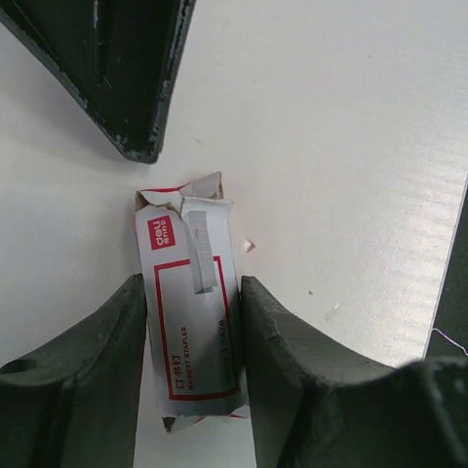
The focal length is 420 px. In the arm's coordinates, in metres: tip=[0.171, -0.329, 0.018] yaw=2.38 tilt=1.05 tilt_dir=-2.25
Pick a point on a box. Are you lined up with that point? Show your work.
Box: pixel (183, 239)
Going straight down, the gripper lands at: (194, 286)
Error right in the image ≈ -0.001 m
Error up in the image ≈ 0.014 m
Image right, in the arm's axes = (cos(yaw), sin(yaw)) = (cos(2.38), sin(2.38)) = (-0.724, 0.690)
Image up, in the arm's axes = (-sin(yaw), cos(yaw)) = (-0.690, -0.724)
Move = error right · image right + error up · image up = -0.001 · (-0.724, 0.690) + 0.014 · (-0.690, -0.724) = (-0.009, -0.011) m
Target = tip + move = (0.171, -0.329) + (-0.009, -0.011) = (0.162, -0.340) m
Length of the move = √((-0.009)² + (-0.011)²) = 0.014 m
Lined up (within 0.02 m)? 0.014 < 0.02, so yes
